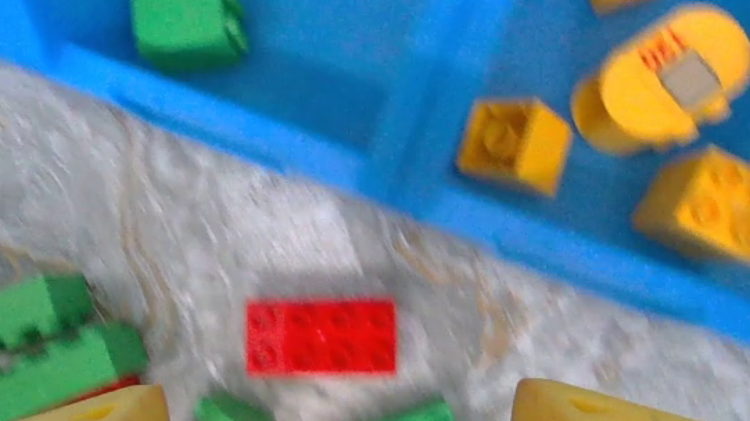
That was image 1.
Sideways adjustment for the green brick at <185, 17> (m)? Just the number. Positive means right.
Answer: -0.064
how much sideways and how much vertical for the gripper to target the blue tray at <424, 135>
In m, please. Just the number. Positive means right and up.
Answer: 0.026, 0.021
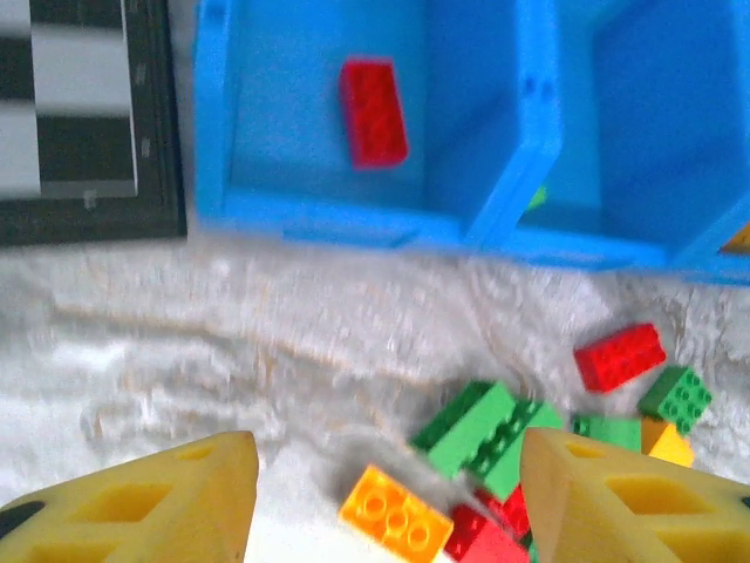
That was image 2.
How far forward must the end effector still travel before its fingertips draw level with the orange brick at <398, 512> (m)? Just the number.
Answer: 0.109
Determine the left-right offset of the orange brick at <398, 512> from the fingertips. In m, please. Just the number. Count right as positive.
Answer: 0.007
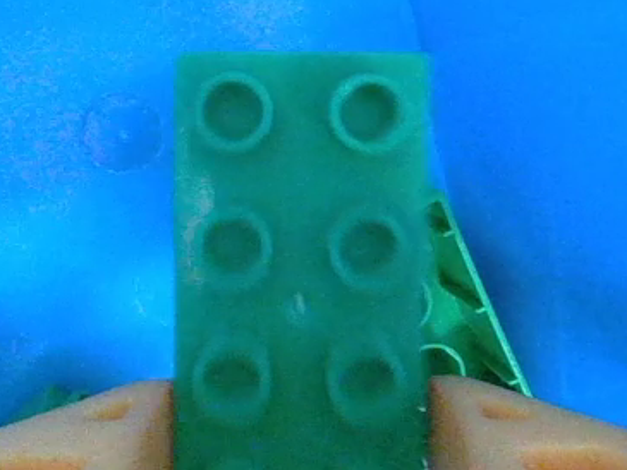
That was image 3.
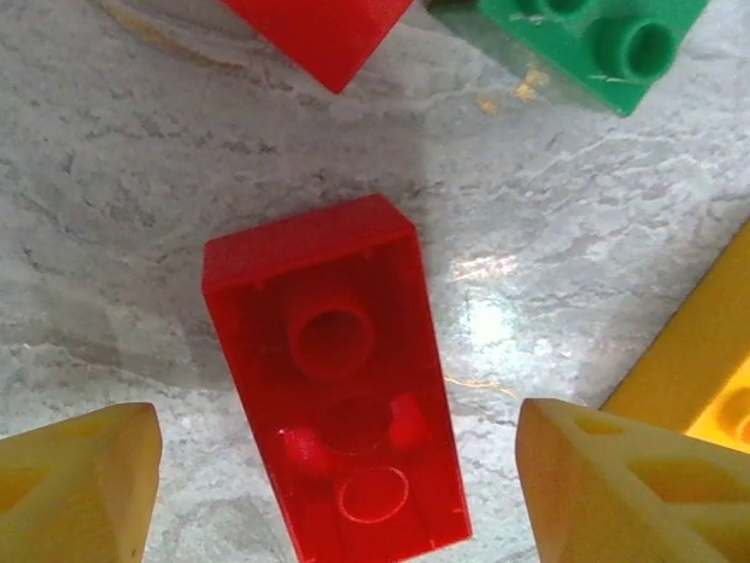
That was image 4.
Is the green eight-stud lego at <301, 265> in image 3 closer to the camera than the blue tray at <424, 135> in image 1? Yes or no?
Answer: Yes.
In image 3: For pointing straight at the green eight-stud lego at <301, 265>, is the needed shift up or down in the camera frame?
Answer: up
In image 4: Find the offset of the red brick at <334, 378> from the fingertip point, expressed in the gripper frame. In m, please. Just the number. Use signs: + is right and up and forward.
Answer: 0.000, 0.012, 0.000
